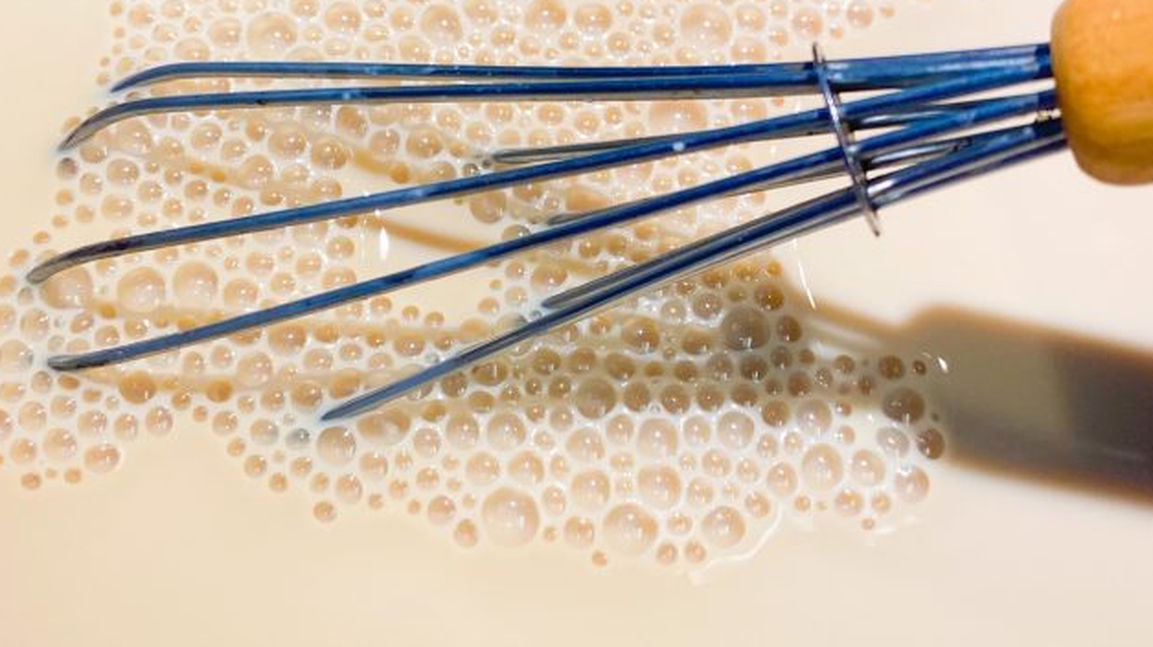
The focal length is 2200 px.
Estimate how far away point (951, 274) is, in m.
0.30
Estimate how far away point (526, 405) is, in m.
0.29
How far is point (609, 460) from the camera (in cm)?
28.7
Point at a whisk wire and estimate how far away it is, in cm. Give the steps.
Pixel: (863, 151)
Edges: (35, 272), (1052, 107)
Size in pixels = sqrt((1052 - 35)^2 + (272 - 107)^2) = 1030 px
Physical size: about 12.0 cm
Depth = focal length * physical size / size in pixels = 2200 * 12.0 / 1030 = 25.6 cm
